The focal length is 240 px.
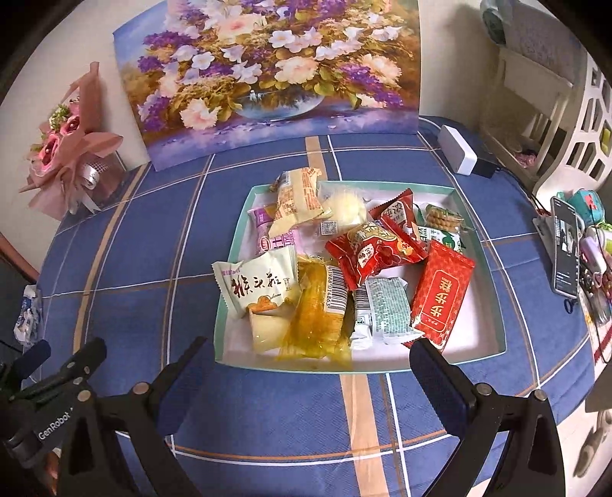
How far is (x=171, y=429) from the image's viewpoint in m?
0.06

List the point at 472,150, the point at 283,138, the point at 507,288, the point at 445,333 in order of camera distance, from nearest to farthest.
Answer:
the point at 445,333 < the point at 507,288 < the point at 472,150 < the point at 283,138

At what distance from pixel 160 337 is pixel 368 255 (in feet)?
0.85

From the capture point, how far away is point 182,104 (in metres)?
0.33

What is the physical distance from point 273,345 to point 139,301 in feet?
0.72

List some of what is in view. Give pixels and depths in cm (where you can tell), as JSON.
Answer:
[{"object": "pale green-printed packet", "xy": [383, 314], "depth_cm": 19.3}, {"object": "phone", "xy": [566, 249]}, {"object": "white box", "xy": [457, 155], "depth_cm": 32.1}, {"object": "yellow packet", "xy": [318, 321], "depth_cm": 19.3}, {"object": "flower painting", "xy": [268, 77], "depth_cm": 31.5}]

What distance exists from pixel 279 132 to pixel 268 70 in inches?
5.32

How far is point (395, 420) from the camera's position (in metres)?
0.18

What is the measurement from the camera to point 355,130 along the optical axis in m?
0.41

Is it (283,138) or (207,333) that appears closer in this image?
(207,333)

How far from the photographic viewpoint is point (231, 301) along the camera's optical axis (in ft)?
0.74

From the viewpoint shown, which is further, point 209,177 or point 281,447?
point 209,177

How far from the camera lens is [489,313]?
20.4 cm

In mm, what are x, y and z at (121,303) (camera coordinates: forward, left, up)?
(267, 284, -52)

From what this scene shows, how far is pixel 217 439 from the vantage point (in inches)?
7.07

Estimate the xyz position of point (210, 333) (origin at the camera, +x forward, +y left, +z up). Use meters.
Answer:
(0.238, 0.110, -0.072)

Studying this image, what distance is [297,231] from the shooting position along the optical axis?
25.5 centimetres

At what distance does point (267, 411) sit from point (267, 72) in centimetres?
50.5
